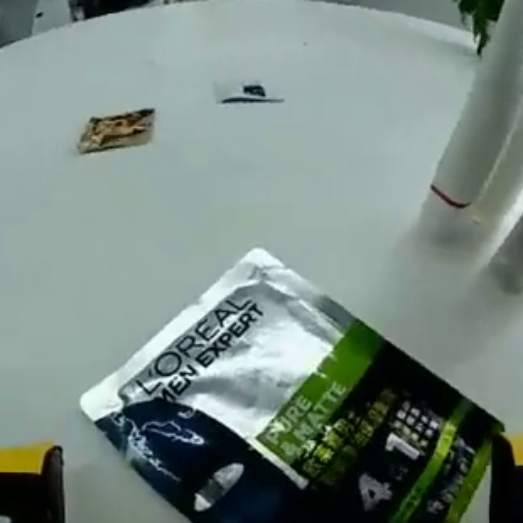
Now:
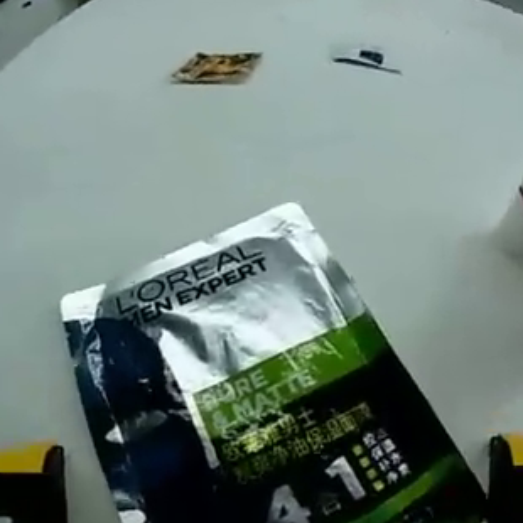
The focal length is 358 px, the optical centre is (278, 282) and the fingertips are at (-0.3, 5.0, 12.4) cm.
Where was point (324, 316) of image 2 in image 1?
[326, 335]
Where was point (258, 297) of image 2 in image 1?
[269, 338]
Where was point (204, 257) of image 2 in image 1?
[202, 318]
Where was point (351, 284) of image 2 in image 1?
[333, 301]
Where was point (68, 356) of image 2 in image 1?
[116, 453]
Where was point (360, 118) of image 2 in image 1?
[271, 154]
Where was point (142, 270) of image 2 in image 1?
[147, 349]
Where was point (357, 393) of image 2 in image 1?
[378, 383]
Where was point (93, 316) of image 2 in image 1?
[120, 406]
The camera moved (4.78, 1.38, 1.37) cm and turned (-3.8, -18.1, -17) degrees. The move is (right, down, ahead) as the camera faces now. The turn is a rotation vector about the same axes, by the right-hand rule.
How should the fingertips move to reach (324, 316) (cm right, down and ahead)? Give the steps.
Match in image 1: (326, 335)
Lens distortion: small
Without the rotation = (326, 335) rotated by (3.8, 18.1, 17) degrees = (431, 345)
Parallax in x = 431 - 324 = 107 px
Pixels from centre = 431 - 278 = 153 px
Depth = (focal length × move right - pixels from centre × move ahead) / parallax = (358 × 4.78 - 153 × 1.37) / 107 = (1711.24 - 209.61) / 107 = 1501.63 / 107 = 14.0 cm
Right of the camera = (x - centre x) × depth / focal length = (324 - 278) × 14.0 / 358 = 1.8 cm
Down from the camera = (y - centre y) × depth / focal length = (316 - 282) × 14.0 / 358 = 1.3 cm
From the fingertips = (right, down, depth) - fingertips = (1.8, 1.3, 14.0) - (-0.3, 5.0, 12.4) = (2.1, -3.7, 1.6) cm
If I closed now, would that point be between the fingertips? no
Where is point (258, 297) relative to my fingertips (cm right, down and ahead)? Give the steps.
Match in image 1: (269, 338)
Lens distortion: small
Without the rotation = (269, 338) rotated by (3.8, 18.1, 17) degrees = (370, 328)
Parallax in x = 370 - 258 = 112 px
Pixels from centre = 370 - 278 = 92 px
Depth = (focal length × move right - pixels from centre × move ahead) / parallax = (358 × 4.78 - 92 × 1.37) / 112 = (1711.24 - 126.04) / 112 = 1585.2 / 112 = 14.2 cm
Right of the camera = (x - centre x) × depth / focal length = (258 - 278) × 14.2 / 358 = -0.8 cm
Down from the camera = (y - centre y) × depth / focal length = (297 - 282) × 14.2 / 358 = 0.6 cm
From the fingertips = (right, down, depth) - fingertips = (-0.8, 0.6, 14.2) - (-0.3, 5.0, 12.4) = (-0.5, -4.4, 1.8) cm
If I closed now, would that point be between the fingertips? no
